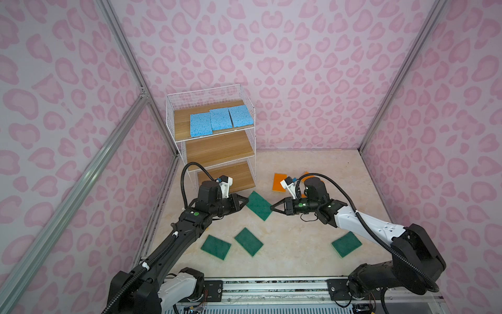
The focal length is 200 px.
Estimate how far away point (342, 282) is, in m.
0.761
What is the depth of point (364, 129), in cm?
115.3
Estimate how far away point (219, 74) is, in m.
0.915
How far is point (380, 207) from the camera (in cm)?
98.2
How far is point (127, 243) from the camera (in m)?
0.842
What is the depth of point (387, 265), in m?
0.528
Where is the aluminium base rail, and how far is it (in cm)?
(229, 296), 73.8 cm
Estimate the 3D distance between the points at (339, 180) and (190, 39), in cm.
98.5
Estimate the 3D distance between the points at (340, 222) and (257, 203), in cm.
32.1
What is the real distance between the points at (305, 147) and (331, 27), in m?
0.644
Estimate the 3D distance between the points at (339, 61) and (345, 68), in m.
0.049
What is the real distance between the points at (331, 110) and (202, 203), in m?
0.836
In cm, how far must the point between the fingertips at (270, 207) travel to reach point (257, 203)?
5.6
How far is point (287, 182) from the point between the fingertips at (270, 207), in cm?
12.4
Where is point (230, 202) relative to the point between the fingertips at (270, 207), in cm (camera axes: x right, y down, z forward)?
-15.0, -3.7, -7.5
